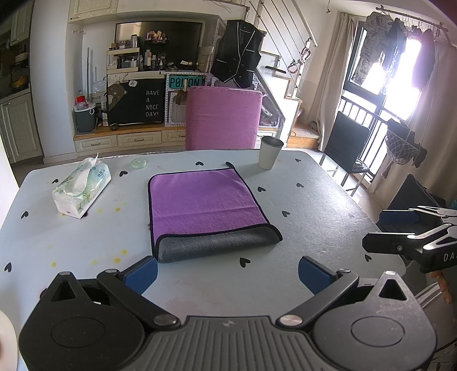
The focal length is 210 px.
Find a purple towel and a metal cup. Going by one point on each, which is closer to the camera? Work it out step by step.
Purple towel: pixel (202, 202), depth ≈ 57.1 cm
Metal cup: pixel (270, 153), depth ≈ 70.7 cm
Depths: 57.1 < 70.7
Closer to the camera: purple towel
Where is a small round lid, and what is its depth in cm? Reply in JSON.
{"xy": [139, 162], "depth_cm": 66.0}
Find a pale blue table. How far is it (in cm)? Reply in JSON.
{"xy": [314, 216], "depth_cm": 60.7}
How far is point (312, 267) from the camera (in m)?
0.122
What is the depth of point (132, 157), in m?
0.683
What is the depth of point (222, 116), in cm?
193.7
